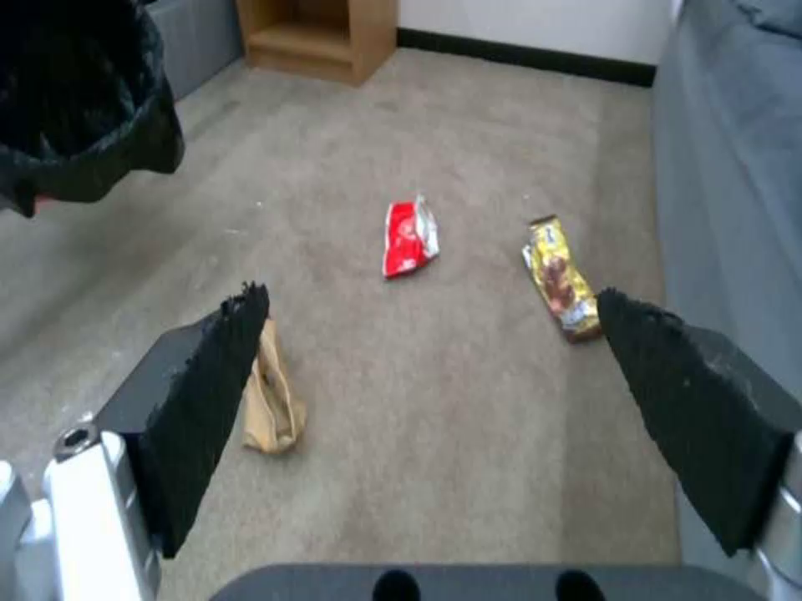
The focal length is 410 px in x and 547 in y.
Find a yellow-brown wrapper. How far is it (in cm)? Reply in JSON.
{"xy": [560, 279], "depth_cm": 69.1}
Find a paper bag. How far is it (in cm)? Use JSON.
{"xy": [271, 401], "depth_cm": 51.1}
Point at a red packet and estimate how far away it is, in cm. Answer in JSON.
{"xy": [409, 237], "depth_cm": 73.4}
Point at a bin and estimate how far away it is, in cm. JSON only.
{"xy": [75, 100], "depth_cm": 54.4}
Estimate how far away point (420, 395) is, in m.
0.573
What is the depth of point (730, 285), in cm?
38.9
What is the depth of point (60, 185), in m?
0.506
